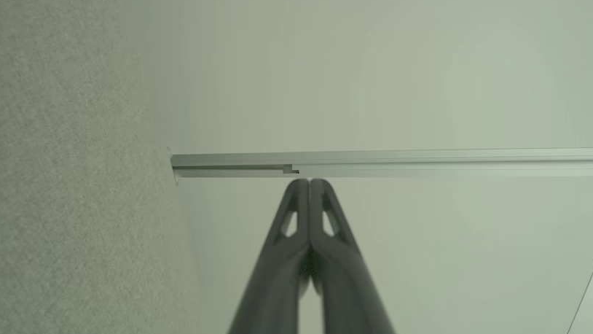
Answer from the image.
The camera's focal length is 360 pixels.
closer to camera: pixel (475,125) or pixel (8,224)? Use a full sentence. Looking at pixel (475,125) and pixel (8,224), what sits nearer the lens is pixel (8,224).
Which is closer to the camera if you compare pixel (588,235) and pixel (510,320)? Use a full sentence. From the camera's viewpoint, the closer of pixel (588,235) and pixel (510,320) is pixel (588,235).
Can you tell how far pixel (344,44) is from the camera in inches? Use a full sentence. The distance between the lens and pixel (344,44) is 25.1 in.
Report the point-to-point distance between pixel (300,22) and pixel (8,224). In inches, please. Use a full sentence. Pixel (8,224) lies at a distance from pixel (300,22) of about 21.3 in.
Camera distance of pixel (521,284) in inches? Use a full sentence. From where the picture was taken, pixel (521,284) is about 34.3 in away.
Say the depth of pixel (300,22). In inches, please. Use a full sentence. In this image, the depth of pixel (300,22) is roughly 24.5 in.
